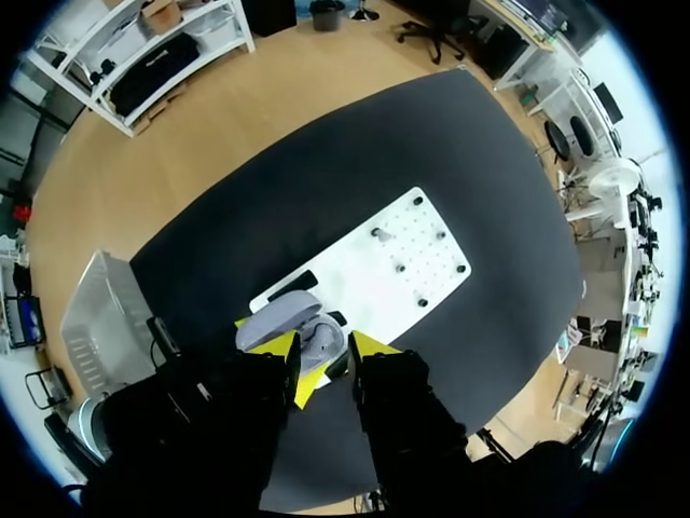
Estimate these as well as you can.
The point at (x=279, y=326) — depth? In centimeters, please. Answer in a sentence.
Relative to the camera, the point at (x=279, y=326) sits at a depth of 10.5 cm.
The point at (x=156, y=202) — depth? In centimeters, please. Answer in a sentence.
Relative to the camera, the point at (x=156, y=202) sits at a depth of 104.9 cm.
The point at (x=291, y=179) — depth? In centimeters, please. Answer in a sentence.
Relative to the camera, the point at (x=291, y=179) sits at a depth of 31.7 cm.
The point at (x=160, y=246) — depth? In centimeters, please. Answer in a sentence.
Relative to the camera, the point at (x=160, y=246) sits at a depth of 30.4 cm.
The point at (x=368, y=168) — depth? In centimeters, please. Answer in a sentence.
Relative to the camera, the point at (x=368, y=168) sits at a depth of 32.1 cm.
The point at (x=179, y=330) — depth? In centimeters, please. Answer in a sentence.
Relative to the camera, the point at (x=179, y=330) sits at a depth of 29.5 cm.
